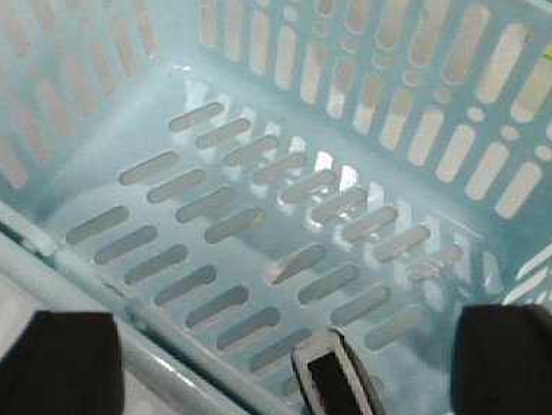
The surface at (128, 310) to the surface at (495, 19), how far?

~203 mm

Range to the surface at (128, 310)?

~222 mm

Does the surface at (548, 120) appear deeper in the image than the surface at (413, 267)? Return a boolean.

false

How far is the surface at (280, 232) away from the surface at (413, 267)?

~80 mm

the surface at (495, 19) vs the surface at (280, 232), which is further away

the surface at (280, 232)

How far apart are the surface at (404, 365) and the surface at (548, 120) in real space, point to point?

~151 mm

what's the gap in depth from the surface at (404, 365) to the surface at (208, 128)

~61 mm

